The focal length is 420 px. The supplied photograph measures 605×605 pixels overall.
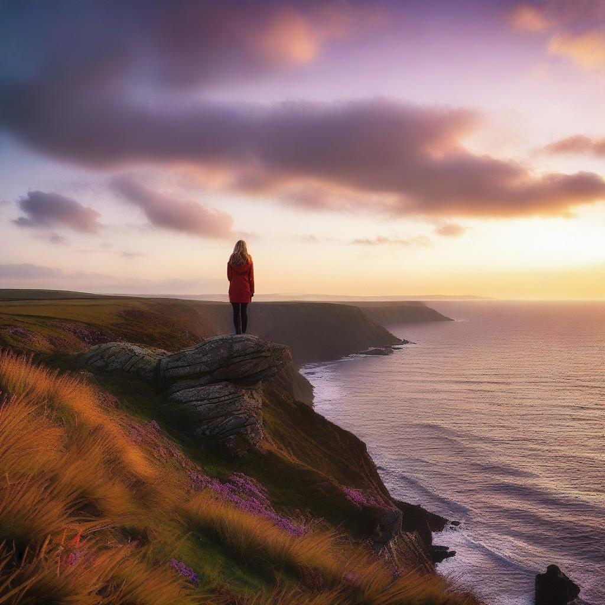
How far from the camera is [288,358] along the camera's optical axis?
18.4 metres

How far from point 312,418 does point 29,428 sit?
88.9ft

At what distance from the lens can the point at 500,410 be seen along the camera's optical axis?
7025 centimetres

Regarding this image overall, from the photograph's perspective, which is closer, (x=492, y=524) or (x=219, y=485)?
(x=219, y=485)

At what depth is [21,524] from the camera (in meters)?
4.04

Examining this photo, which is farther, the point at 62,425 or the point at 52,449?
the point at 62,425

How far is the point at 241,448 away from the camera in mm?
16500

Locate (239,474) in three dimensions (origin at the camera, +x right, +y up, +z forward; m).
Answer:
(-2.28, -6.23, 15.16)

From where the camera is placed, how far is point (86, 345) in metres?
23.5

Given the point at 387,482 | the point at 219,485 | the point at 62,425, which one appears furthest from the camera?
the point at 387,482

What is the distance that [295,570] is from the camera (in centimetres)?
668

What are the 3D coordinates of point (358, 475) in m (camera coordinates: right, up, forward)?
(3.61, -11.17, 27.00)

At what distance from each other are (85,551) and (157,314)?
2106 inches

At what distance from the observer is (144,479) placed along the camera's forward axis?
7.98 meters

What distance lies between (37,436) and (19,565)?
2.44 metres

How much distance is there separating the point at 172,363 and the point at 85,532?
41.0ft

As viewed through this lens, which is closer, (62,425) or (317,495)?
(62,425)

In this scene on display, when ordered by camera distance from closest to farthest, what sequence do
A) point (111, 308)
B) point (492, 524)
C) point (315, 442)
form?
point (315, 442)
point (492, 524)
point (111, 308)

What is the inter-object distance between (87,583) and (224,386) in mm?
13417

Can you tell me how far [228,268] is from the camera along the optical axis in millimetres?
15898

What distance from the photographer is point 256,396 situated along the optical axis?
18.9m

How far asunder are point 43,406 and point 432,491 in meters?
40.3

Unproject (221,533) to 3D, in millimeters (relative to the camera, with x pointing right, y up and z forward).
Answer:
(-1387, -3969, 7188)
